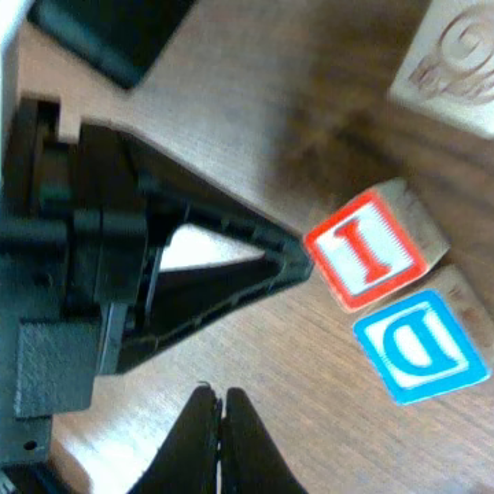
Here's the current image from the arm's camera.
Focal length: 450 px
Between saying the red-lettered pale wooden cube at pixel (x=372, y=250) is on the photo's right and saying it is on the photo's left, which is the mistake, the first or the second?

The second

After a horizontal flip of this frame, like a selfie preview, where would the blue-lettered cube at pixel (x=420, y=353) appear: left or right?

Left

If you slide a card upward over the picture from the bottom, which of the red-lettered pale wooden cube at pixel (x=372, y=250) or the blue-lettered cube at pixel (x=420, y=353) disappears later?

The red-lettered pale wooden cube

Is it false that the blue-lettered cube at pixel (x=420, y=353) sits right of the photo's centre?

No

